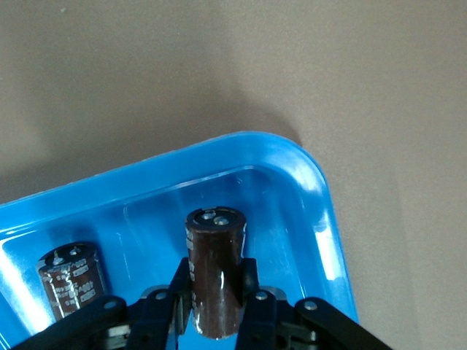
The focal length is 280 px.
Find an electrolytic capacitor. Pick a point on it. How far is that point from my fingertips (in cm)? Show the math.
Where the fingertips would meet: pixel (218, 284), depth: about 16.4 cm
Electrolytic capacitor: pixel (215, 274), depth: about 12.6 cm
Ahead = object depth - fingertip depth = 12.6 - 16.4 = -3.8 cm
Right of the fingertips: about 0.1 cm
Down from the fingertips: about -1.9 cm
Distance = sqrt(ahead^2 + right^2 + down^2) = sqrt((-3.8)^2 + 0.1^2 + (-1.9)^2) = 4.2 cm
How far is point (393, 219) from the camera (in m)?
0.161
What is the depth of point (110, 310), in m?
0.106
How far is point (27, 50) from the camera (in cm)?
14.0
